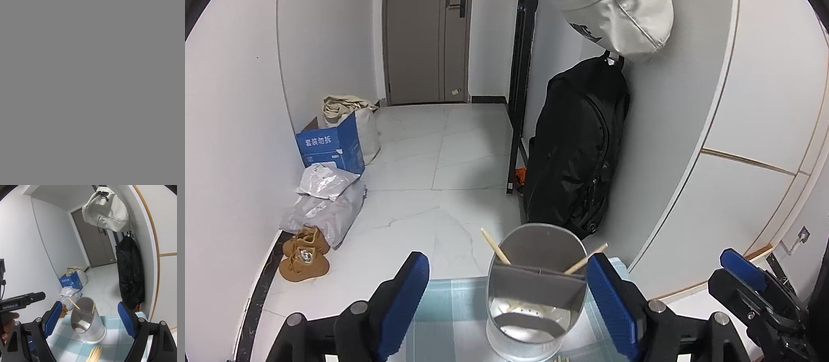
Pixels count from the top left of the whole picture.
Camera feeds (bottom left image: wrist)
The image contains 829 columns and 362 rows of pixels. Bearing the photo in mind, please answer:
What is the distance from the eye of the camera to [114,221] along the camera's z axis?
29.9 cm

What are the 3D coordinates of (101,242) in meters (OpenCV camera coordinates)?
(0.384, -0.912, 2.362)

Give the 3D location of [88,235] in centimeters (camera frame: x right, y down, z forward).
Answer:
(0.5, -116.6, 235.5)

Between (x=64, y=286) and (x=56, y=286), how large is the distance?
15.4cm

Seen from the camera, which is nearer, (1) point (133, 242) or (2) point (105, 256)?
(1) point (133, 242)

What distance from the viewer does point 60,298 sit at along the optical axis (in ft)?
4.51

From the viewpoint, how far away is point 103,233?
7.234 feet

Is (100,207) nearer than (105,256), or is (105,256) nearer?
(100,207)

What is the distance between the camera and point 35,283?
1.07 m

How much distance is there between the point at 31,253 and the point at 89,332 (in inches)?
51.59

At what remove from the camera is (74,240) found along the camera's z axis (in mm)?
2258

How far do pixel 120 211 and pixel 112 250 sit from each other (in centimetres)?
224.2

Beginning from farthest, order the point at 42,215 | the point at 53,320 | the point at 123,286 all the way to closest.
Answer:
the point at 42,215, the point at 123,286, the point at 53,320

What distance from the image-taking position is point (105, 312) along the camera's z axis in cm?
92.1

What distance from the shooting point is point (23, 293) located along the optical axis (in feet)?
2.77

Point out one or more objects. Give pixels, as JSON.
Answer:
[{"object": "holder", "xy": [88, 322]}]

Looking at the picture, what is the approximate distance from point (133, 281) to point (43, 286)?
1.25 meters

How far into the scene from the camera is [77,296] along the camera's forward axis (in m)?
1.34
